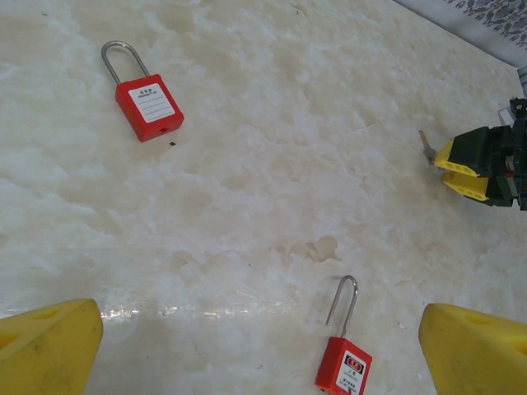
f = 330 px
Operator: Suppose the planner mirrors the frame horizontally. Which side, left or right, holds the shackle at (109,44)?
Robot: right
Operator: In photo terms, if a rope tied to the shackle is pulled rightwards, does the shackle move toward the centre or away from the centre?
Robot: toward the centre
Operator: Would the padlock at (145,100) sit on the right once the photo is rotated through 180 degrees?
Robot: yes
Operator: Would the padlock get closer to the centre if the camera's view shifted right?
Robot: no
